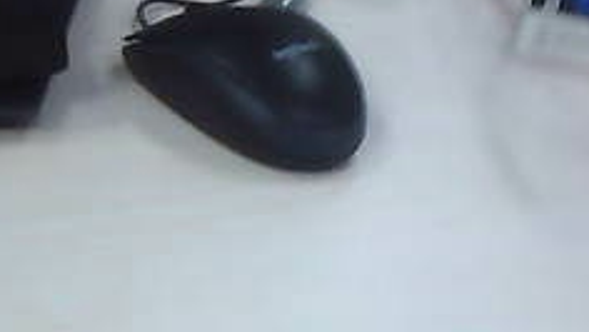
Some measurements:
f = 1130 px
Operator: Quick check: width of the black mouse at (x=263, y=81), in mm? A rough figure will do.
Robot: 57 millimeters
